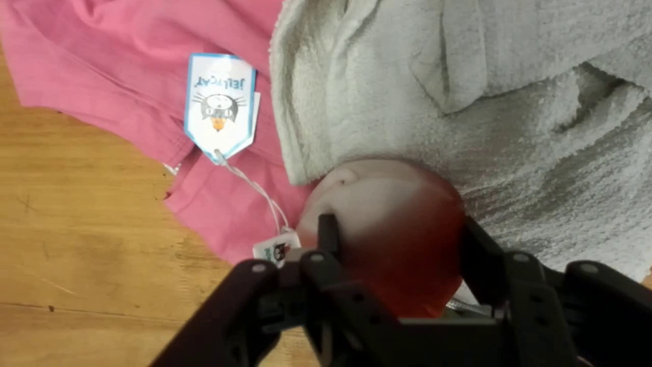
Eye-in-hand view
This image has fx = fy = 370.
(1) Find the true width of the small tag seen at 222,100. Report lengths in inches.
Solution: Approximately 1.3 inches.
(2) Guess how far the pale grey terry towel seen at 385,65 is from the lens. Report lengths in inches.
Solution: The camera is 6.4 inches from the pale grey terry towel seen at 385,65.
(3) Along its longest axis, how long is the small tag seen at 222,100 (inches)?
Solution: 2.0 inches end to end.
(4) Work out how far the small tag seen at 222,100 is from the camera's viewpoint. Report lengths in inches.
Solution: Close to 7.0 inches.
